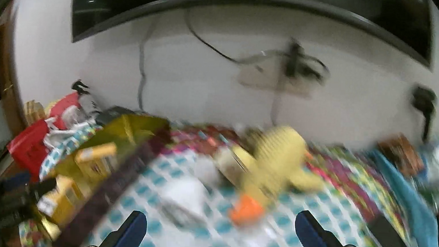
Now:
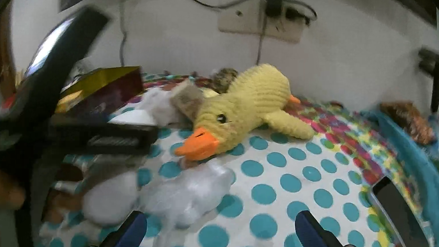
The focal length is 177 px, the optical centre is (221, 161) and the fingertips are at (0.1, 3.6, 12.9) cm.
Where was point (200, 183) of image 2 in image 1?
[259, 243]
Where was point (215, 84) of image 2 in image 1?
[242, 141]
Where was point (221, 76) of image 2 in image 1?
[248, 134]
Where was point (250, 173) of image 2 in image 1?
[283, 227]
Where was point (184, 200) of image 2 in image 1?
out of view
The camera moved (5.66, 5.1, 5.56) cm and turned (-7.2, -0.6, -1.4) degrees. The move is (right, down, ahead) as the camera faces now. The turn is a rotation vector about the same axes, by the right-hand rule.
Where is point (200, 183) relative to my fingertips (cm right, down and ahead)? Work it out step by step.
Same point in image 1: (259, 243)
Lens distortion: too large to triangulate
Depth ~ 13.1 cm
Right of the camera = (x - centre x) * depth / focal length = (200 - 221) * 13.1 / 177 = -1.6 cm
Down from the camera = (y - centre y) * depth / focal length = (183 - 161) * 13.1 / 177 = 1.6 cm
Offset = (right, down, depth) - fingertips = (-1.6, 1.6, 13.1) - (0.1, 3.6, 12.9) = (-1.7, -2.0, 0.2) cm
Would closing now pinch that exact spot? no
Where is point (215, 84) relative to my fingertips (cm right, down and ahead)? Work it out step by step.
Same point in image 1: (242, 141)
Lens distortion: too large to triangulate
Depth ~ 28.0 cm
Right of the camera ~ -0.9 cm
Down from the camera ~ -13.0 cm
Offset = (right, down, depth) - fingertips = (-0.9, -13.0, 28.0) - (0.1, 3.6, 12.9) = (-1.0, -16.6, 15.1) cm
Would closing now pinch that exact spot? no
